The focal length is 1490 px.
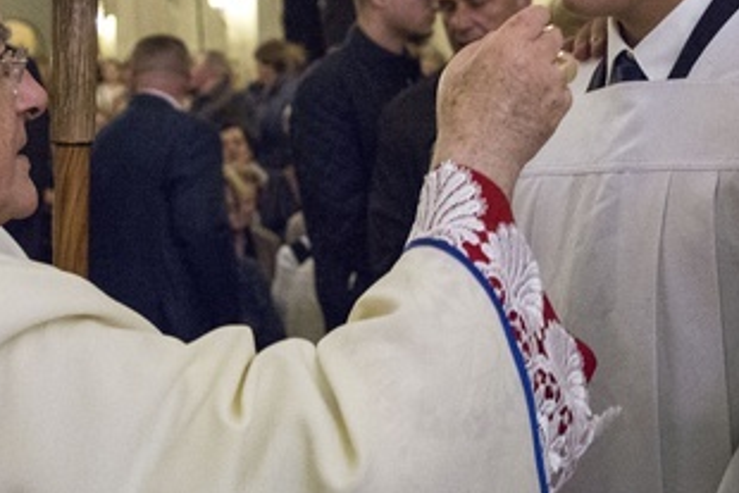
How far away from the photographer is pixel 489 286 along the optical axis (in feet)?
4.94

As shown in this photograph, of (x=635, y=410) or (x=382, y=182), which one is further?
(x=382, y=182)

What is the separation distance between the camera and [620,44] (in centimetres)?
218

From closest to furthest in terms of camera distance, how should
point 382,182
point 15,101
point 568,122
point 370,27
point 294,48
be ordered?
point 15,101
point 568,122
point 382,182
point 370,27
point 294,48

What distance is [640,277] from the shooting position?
200 cm

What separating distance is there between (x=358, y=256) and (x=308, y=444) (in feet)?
9.68

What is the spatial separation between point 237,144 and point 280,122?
0.41 metres

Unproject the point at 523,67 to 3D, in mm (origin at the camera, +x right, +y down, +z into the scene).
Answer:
(171, -199, 1647)

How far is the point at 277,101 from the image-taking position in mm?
7580

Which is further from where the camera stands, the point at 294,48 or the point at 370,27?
the point at 294,48

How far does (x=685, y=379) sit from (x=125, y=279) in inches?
121

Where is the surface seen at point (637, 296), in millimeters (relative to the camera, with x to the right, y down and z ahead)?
(360, 67, 1994)

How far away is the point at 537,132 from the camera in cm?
165

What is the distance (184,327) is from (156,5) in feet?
37.3

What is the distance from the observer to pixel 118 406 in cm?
135

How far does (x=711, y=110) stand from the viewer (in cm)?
199

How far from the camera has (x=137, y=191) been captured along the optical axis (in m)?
4.80

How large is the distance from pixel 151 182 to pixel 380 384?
3.51 meters

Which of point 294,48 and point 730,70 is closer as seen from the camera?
point 730,70

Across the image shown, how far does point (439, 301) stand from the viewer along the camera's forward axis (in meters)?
1.48

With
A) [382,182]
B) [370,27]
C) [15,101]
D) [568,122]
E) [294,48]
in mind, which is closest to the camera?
[15,101]

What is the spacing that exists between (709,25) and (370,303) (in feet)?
2.69

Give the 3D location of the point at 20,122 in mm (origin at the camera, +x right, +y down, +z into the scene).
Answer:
(-403, -144, 1748)
